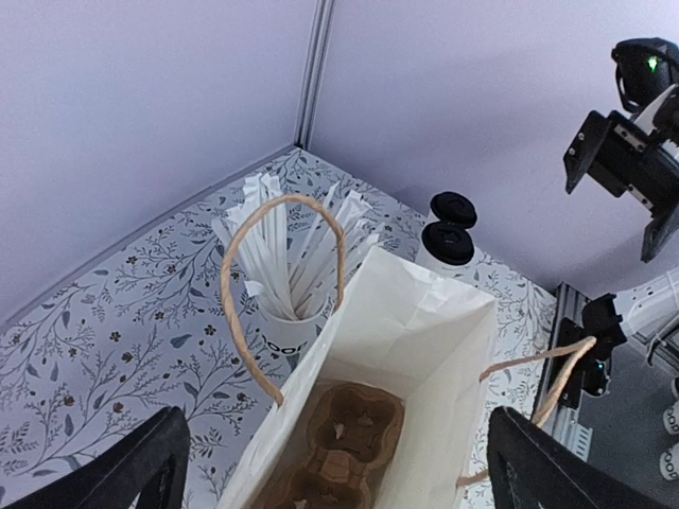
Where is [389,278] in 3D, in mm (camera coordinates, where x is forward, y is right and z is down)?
(279, 41, 22)

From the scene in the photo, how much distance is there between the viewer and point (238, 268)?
22.54 inches

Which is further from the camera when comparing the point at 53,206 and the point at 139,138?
the point at 139,138

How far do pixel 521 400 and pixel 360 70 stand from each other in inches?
28.40

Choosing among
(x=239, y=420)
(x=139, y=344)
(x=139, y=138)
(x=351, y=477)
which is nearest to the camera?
(x=351, y=477)

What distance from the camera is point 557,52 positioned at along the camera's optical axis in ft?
1.620

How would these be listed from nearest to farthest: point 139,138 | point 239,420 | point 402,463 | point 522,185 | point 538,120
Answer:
point 402,463
point 239,420
point 139,138
point 538,120
point 522,185

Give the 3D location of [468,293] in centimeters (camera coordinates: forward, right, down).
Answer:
(26.8, 10.3, 3.4)

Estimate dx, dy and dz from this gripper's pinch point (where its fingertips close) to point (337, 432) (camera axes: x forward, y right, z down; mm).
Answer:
(303, 1, 167)

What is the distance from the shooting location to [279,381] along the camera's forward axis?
0.454m

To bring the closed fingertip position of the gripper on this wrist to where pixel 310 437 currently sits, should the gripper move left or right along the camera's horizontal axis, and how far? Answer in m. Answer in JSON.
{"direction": "left", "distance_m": 0.030}

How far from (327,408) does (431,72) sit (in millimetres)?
631

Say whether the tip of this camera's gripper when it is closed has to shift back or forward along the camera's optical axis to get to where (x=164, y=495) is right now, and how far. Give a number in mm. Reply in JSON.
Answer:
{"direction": "back", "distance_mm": 19}

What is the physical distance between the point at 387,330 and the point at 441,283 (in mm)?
79

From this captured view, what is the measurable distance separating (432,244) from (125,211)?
51.1cm

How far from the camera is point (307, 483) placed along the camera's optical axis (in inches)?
13.51

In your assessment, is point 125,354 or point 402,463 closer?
point 402,463

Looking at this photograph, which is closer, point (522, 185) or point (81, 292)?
point (81, 292)

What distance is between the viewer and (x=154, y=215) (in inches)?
24.26

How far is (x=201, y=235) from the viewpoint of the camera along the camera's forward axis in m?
0.605

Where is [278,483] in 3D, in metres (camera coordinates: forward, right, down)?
(0.337, -0.064, 0.256)

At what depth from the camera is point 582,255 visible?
2.160 ft

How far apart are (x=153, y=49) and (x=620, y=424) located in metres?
1.007

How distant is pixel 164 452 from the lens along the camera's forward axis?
0.078 metres

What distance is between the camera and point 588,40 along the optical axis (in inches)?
17.70

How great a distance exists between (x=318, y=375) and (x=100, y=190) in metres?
0.433

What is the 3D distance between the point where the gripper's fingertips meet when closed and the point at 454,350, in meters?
0.251
